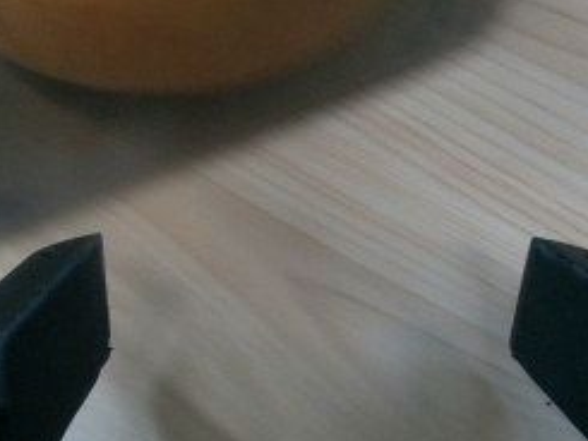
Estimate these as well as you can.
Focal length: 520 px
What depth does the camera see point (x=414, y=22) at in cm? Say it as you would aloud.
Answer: Eighteen centimetres.
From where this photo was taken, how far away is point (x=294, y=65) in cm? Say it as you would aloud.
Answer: Sixteen centimetres.
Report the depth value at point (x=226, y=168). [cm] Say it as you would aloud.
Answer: Fifteen centimetres.
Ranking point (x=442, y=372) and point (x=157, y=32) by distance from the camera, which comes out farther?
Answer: Point (x=157, y=32).
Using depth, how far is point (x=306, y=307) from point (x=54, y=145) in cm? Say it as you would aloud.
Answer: Nine centimetres.
